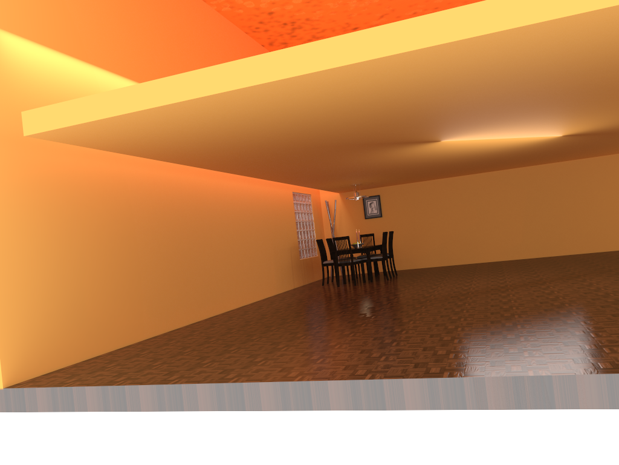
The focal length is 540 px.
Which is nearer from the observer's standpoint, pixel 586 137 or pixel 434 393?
pixel 434 393

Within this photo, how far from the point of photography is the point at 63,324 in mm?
4342

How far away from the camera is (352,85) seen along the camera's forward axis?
333 centimetres

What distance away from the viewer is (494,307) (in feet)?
15.9

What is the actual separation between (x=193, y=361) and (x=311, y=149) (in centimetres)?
252

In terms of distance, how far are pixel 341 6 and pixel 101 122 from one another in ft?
18.0

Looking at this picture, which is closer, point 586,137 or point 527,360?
point 527,360

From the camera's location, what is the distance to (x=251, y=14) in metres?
7.90

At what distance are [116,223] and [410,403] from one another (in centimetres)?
342

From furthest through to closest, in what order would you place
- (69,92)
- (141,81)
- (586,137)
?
(586,137) → (141,81) → (69,92)

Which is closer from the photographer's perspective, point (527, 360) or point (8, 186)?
point (527, 360)

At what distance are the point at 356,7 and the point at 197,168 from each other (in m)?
3.62

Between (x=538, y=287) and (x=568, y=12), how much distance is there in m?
3.88

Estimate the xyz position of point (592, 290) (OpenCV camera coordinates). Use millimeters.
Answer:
(2739, 564, 5185)

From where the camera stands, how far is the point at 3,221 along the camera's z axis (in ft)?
12.9

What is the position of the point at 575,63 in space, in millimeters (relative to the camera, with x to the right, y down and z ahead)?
(1695, -1072, 3413)

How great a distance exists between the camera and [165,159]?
16.8ft

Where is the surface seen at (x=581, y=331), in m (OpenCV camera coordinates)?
(1.77, 0.65, 3.50)

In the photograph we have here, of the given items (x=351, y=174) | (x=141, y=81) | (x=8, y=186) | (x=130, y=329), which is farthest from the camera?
(x=351, y=174)

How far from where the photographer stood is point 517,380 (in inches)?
105

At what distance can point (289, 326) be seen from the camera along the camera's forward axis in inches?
202

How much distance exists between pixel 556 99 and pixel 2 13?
14.6ft

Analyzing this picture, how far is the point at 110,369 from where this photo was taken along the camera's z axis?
4029 mm
